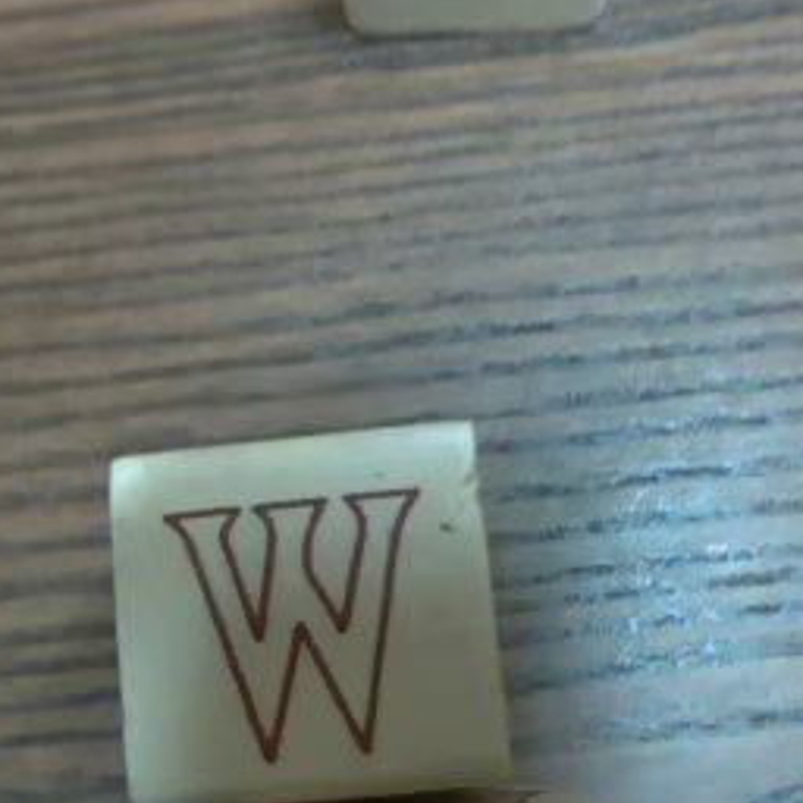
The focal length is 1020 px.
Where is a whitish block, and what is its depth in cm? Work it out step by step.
Pixel: (305, 625)
Edges: (117, 638), (491, 601)
Apparent span = √((491 − 117)² + (638 − 601)²) = 376 px
Physical span ≈ 3.0 cm
Depth = focal length × physical span / apparent span = 1020 × 3.0 / 376 = 8.1 cm
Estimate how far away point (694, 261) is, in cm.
11.5
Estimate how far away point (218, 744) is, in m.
0.080
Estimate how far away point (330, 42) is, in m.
0.121
